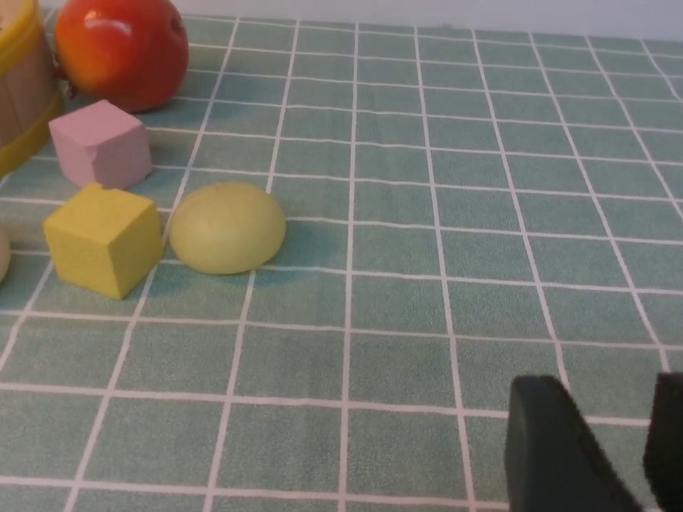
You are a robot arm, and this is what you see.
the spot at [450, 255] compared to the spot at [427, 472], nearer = spot at [427, 472]
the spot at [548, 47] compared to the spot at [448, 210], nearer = spot at [448, 210]
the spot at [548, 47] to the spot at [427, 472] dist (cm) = 42.9
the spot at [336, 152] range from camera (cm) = 41.4
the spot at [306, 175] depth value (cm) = 39.2
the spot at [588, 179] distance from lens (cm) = 40.5
